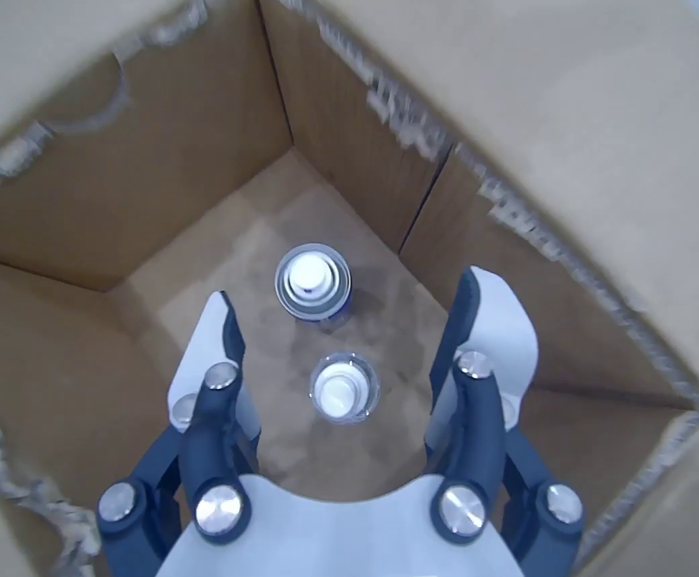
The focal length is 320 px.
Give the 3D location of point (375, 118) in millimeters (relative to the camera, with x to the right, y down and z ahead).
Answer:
(12, -85, 161)

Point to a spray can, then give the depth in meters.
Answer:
(312, 285), 0.167 meters

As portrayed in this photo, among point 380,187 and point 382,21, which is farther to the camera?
point 380,187

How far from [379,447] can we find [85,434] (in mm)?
187

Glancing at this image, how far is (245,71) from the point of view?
0.685 ft

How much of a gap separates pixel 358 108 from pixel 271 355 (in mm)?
195

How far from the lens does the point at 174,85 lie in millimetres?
183

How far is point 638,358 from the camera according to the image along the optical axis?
120 mm

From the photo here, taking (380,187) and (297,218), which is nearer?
(380,187)

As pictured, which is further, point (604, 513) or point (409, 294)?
point (409, 294)

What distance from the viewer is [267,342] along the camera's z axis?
273mm

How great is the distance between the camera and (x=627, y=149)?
0.389ft

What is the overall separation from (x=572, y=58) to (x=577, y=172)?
51 millimetres

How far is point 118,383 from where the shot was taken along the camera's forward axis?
0.226m

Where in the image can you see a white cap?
(344, 391)

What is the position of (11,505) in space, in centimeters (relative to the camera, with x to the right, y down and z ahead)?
(-13.1, 8.4, 12.1)

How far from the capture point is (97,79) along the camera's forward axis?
156mm

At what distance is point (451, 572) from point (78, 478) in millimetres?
182

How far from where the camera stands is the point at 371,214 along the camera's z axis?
259mm
